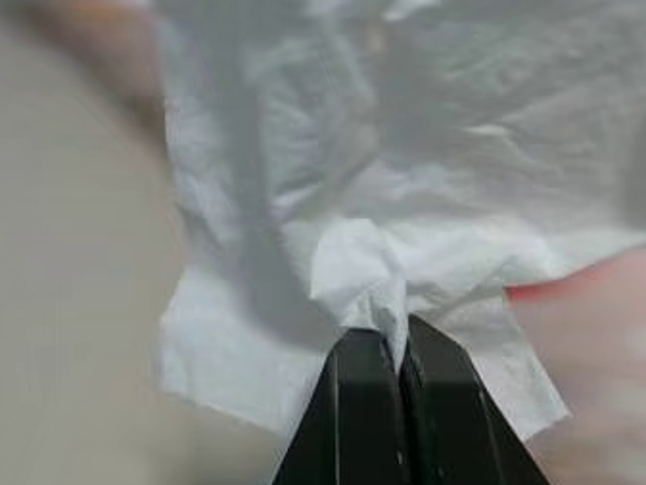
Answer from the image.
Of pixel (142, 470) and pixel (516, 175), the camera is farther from pixel (142, 470).
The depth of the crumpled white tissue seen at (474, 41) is one hundred fourteen millimetres.
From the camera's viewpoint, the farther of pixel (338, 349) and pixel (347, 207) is pixel (347, 207).
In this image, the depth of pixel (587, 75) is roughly one hundred fourteen millimetres.
